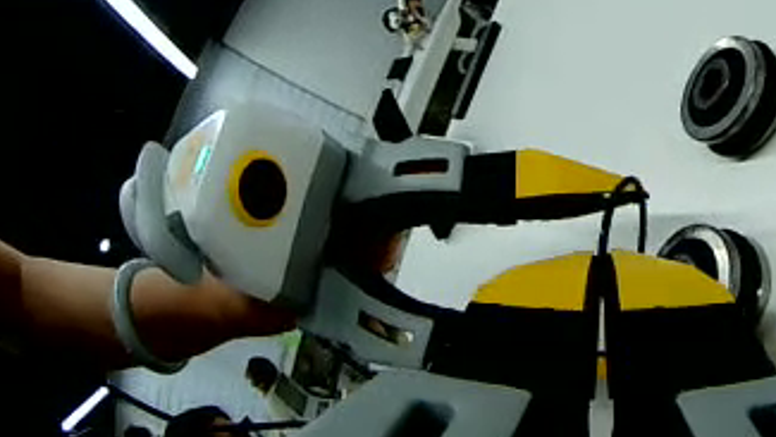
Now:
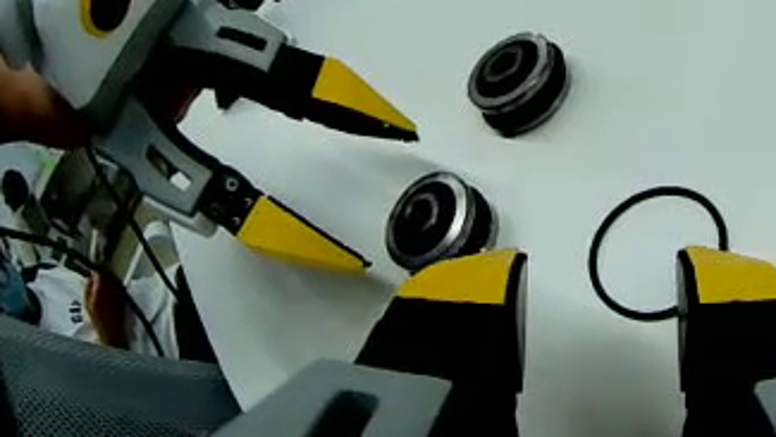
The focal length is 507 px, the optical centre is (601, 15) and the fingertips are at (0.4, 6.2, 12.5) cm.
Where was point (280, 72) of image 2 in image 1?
[474, 185]
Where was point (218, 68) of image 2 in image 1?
[411, 204]
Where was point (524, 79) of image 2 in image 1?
[740, 92]
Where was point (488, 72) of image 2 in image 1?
[698, 99]
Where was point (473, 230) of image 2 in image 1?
[743, 276]
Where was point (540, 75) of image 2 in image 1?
[756, 80]
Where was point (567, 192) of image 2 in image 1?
out of view
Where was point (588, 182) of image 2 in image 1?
out of view
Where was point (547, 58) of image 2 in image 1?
[756, 59]
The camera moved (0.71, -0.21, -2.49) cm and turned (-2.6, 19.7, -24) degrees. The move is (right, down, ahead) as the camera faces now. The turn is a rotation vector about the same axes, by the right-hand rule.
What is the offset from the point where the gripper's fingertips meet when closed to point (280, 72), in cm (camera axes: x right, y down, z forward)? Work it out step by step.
Same point in image 1: (474, 185)
Lens distortion: too large to triangulate
Estimated depth ~ 17.2 cm
Right of the camera ~ -12.8 cm
Down from the camera ~ 2.3 cm
From the fingertips = (right, down, depth) - fingertips = (-12.8, 2.3, 17.2) - (0.4, 6.2, 12.5) = (-13.2, -3.9, 4.7) cm
Would the fingertips close on that exact spot? no
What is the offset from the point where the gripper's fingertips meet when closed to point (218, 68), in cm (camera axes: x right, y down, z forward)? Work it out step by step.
Same point in image 1: (411, 204)
Lens distortion: too large to triangulate
Estimated depth ~ 16.3 cm
Right of the camera ~ -15.7 cm
Down from the camera ~ 2.1 cm
From the fingertips = (right, down, depth) - fingertips = (-15.7, 2.1, 16.3) - (0.4, 6.2, 12.5) = (-16.1, -4.1, 3.8) cm
Would the fingertips close on that exact spot? no
